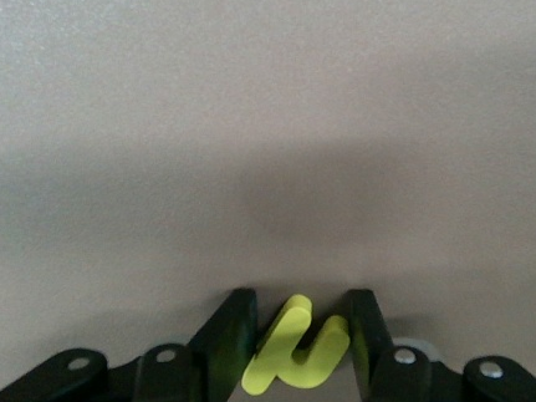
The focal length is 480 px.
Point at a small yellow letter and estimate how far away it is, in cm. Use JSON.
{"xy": [305, 369], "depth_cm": 14.2}
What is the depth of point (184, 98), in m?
0.13
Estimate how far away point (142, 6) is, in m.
0.13
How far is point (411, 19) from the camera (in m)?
0.13
